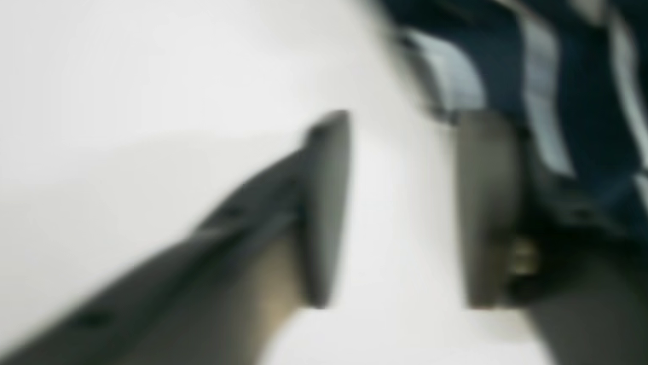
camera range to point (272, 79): 16.6 cm
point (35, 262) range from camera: 24.4 cm
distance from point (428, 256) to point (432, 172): 3.6 cm
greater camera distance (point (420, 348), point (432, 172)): Point (420, 348)
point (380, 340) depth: 20.4 cm
